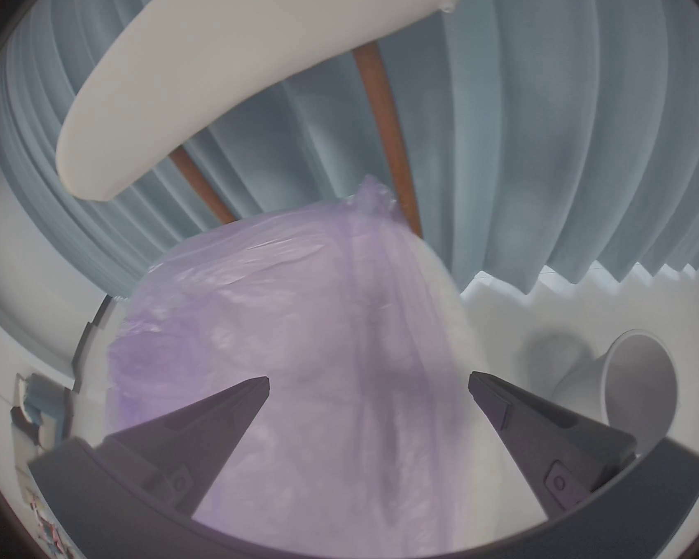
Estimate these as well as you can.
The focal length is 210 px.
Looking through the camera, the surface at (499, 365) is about 44.7 cm away.
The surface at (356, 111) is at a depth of 26.5 cm.
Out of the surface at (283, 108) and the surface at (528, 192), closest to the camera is the surface at (283, 108).
